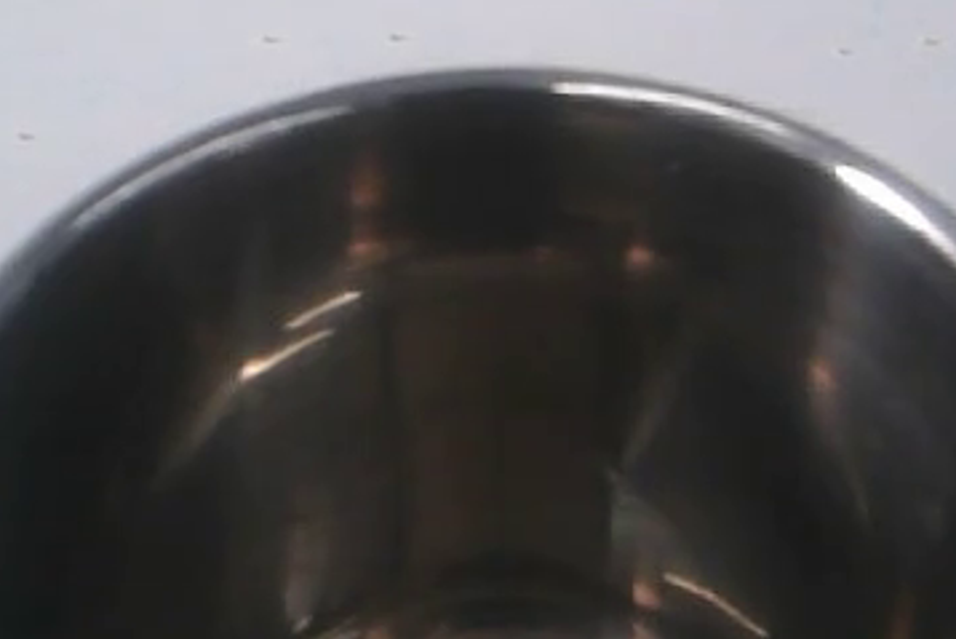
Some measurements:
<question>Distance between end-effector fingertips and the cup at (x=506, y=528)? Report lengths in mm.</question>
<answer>approx. 9 millimetres</answer>
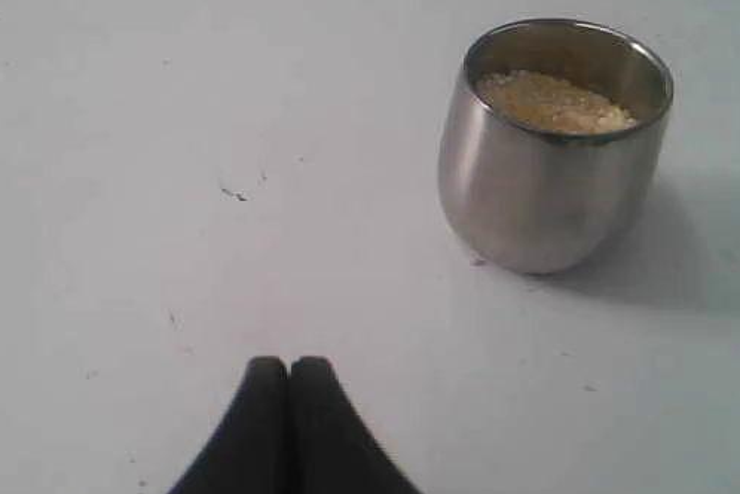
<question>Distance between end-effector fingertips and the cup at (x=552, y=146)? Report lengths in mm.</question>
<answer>approx. 141 millimetres</answer>
